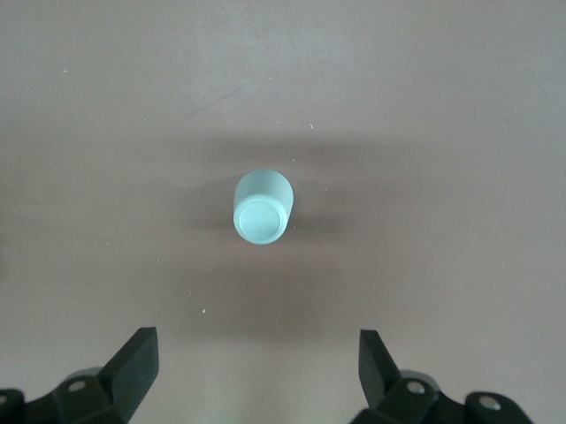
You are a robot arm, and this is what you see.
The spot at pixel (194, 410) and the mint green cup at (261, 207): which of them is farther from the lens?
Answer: spot at pixel (194, 410)
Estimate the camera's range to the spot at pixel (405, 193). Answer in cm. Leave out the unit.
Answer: 43.4
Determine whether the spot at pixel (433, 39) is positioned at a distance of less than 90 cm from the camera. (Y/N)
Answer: Y
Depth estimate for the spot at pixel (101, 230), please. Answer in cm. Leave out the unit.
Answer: 44.6
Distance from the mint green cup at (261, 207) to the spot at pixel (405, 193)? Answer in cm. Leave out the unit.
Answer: 19.7
